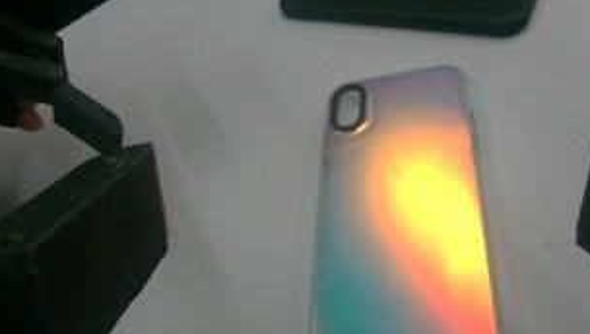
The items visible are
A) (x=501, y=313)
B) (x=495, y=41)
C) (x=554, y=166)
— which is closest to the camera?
(x=501, y=313)

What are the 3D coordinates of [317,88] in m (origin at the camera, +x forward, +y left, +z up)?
(0.251, -0.014, 0.047)

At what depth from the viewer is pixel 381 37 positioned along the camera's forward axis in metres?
0.26

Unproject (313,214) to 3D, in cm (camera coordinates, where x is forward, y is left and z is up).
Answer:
(20.8, -1.0, -2.3)

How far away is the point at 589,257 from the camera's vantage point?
0.490 feet

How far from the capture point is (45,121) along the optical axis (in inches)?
13.04

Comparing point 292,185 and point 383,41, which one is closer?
point 292,185

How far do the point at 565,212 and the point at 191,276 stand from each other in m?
0.17

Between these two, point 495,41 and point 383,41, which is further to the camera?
point 383,41

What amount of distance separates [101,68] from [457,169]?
0.935 feet

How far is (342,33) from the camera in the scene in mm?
270

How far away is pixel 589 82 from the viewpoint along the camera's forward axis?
188mm

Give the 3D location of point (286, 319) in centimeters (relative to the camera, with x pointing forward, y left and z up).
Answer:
(18.4, 0.3, -6.6)

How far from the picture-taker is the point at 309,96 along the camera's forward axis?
251mm

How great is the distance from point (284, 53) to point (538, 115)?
160 millimetres

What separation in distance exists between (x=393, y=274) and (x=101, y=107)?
0.514 ft

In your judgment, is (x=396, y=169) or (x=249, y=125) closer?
(x=396, y=169)

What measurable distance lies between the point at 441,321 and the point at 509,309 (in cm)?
2.6

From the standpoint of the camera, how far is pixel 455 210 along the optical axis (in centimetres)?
17.6

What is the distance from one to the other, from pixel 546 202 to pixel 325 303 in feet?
0.34

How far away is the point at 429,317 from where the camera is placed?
159 mm

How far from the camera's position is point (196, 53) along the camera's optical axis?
313 mm

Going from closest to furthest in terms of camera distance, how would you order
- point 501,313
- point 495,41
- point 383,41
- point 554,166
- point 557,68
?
point 501,313 → point 554,166 → point 557,68 → point 495,41 → point 383,41
